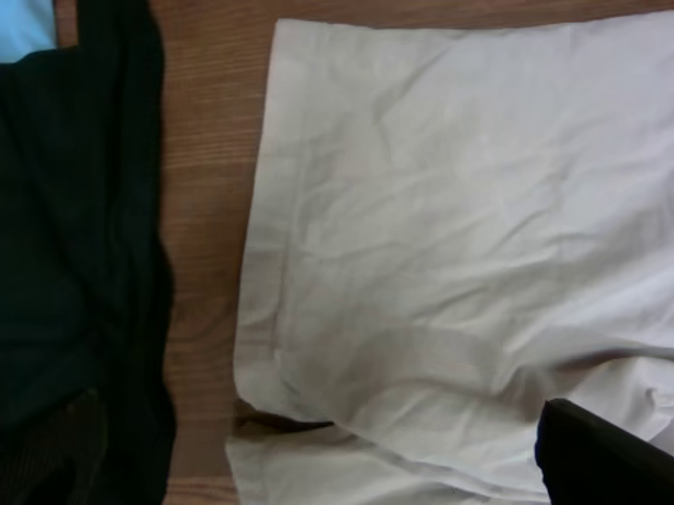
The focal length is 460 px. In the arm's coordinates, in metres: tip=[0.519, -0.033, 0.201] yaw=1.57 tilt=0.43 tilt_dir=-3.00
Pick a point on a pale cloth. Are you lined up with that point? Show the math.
Pale cloth: at (509, 247)
Going straight down, the gripper lands at: (342, 295)
Gap right in the image: about 0.106 m
Gap up in the image: about 0.032 m
Image right, in the arm's axes = (cos(yaw), sin(yaw)) = (cos(1.57), sin(1.57)) = (0.001, 1.000)
Image up, in the arm's axes = (-sin(yaw), cos(yaw)) = (-1.000, 0.001)
Move = gap right * image right + gap up * image up = 0.106 * (0.001, 1.000) + 0.032 * (-1.000, 0.001) = (-0.032, 0.106) m
Target = tip + move = (0.519, -0.033) + (-0.032, 0.106) = (0.487, 0.073) m
Length of the move = sqrt((-0.032)^2 + 0.106^2) = 0.111 m
Lined up (within 0.02 m)? 0.111 >= 0.02, so no
